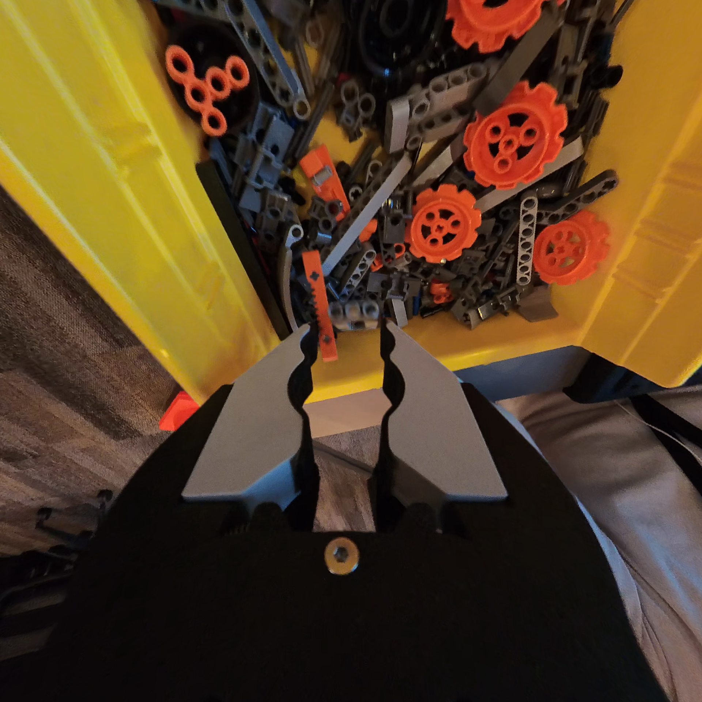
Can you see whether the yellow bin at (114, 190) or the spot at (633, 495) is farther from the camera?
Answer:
The spot at (633, 495).
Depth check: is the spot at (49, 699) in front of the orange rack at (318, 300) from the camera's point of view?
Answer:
Yes.
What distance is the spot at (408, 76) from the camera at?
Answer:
11.7 cm.
